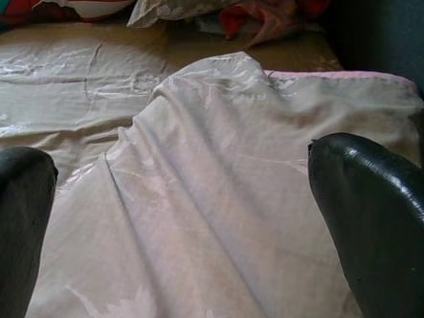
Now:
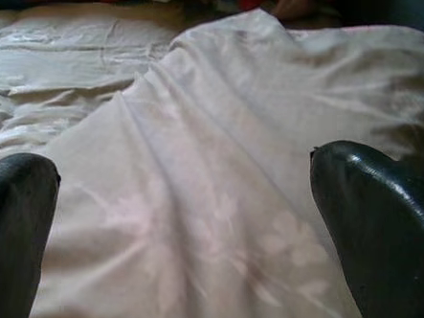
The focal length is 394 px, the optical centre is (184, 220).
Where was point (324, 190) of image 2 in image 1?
on the gripper
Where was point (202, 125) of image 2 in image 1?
[188, 208]
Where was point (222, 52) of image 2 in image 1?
[206, 104]
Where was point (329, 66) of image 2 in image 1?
[313, 128]
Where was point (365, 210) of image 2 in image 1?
on the gripper
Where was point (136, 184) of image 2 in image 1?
[124, 288]
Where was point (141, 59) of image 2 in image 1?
[125, 92]
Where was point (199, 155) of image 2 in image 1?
[185, 251]
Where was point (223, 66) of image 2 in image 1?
[207, 124]
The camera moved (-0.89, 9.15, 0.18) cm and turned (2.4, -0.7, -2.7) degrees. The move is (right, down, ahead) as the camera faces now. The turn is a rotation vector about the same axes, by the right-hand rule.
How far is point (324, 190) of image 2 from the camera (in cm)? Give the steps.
Match in image 1: it moves with the camera, so can't triangulate
Depth ≈ 9.7 cm
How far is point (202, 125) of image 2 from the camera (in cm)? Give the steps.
Match in image 1: (188, 208)
Lens distortion: small
With the camera's turn undone = (188, 208) rotated by (-2.4, 0.7, 2.7) degrees = (193, 225)
Parallax in y = 225 − 125 = 100 px
Pixels from centre = 225 − 220 = 5 px
Depth = (focal length × move down − pixels from centre × move ahead) ÷ parallax = (394 × 9.15 − 5 × 0.18) ÷ 100 = (3605.1 − 0.9) ÷ 100 = 3604.2 ÷ 100 = 36.0 cm
